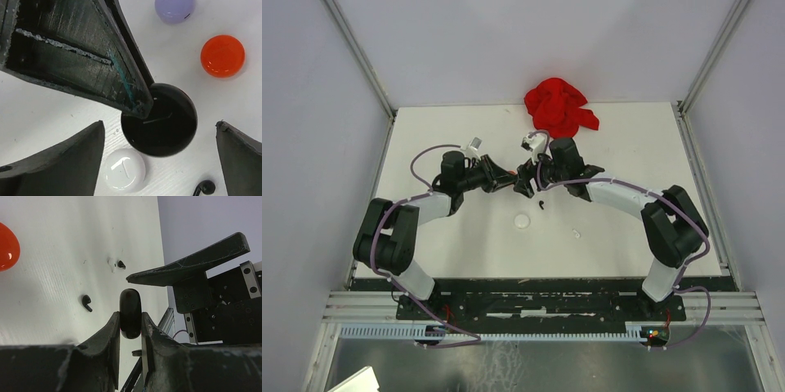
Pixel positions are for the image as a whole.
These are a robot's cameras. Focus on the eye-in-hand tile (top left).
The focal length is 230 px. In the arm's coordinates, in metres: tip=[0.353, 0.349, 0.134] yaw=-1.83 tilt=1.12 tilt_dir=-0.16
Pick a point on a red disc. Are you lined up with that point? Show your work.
Red disc: pixel (222, 55)
Going straight down, the gripper lands at: (160, 126)
Offset right in the image ≈ 0.048 m
Offset up in the image ≈ 0.086 m
Image right, in the arm's axes = (cos(yaw), sin(yaw)) = (cos(-1.83), sin(-1.83)) = (-0.256, -0.967)
Image up, in the arm's axes = (-sin(yaw), cos(yaw)) = (0.967, -0.256)
Move = offset right × image right + offset up × image up = 0.048 × (-0.256, -0.967) + 0.086 × (0.967, -0.256) = (0.071, -0.068) m
Target = tip + move = (0.353, 0.349) + (0.071, -0.068) = (0.424, 0.281) m
Length of the move = √(0.071² + (-0.068)²) = 0.098 m
Lined up (within 0.02 m)? 0.098 ≥ 0.02, so no
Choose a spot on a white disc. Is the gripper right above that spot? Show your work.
White disc: pixel (126, 170)
Going straight down, the gripper lands at: (160, 126)
Offset right in the image ≈ -0.060 m
Offset up in the image ≈ -0.038 m
Image right, in the arm's axes = (cos(yaw), sin(yaw)) = (cos(-1.83), sin(-1.83)) = (-0.256, -0.967)
Image up, in the arm's axes = (-sin(yaw), cos(yaw)) = (0.967, -0.256)
Move = offset right × image right + offset up × image up = -0.060 × (-0.256, -0.967) + (-0.038) × (0.967, -0.256) = (-0.021, 0.068) m
Target = tip + move = (0.353, 0.349) + (-0.021, 0.068) = (0.332, 0.417) m
Length of the move = √((-0.021)² + 0.068²) = 0.071 m
Lined up (within 0.02 m)? 0.071 ≥ 0.02, so no
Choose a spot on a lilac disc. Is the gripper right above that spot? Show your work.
Lilac disc: pixel (175, 3)
Going straight down, the gripper lands at: (160, 126)
Offset right in the image ≈ -0.002 m
Offset up in the image ≈ 0.158 m
Image right, in the arm's axes = (cos(yaw), sin(yaw)) = (cos(-1.83), sin(-1.83)) = (-0.256, -0.967)
Image up, in the arm's axes = (-sin(yaw), cos(yaw)) = (0.967, -0.256)
Move = offset right × image right + offset up × image up = -0.002 × (-0.256, -0.967) + 0.158 × (0.967, -0.256) = (0.153, -0.039) m
Target = tip + move = (0.353, 0.349) + (0.153, -0.039) = (0.506, 0.310) m
Length of the move = √(0.153² + (-0.039)²) = 0.158 m
Lined up (within 0.02 m)? 0.158 ≥ 0.02, so no
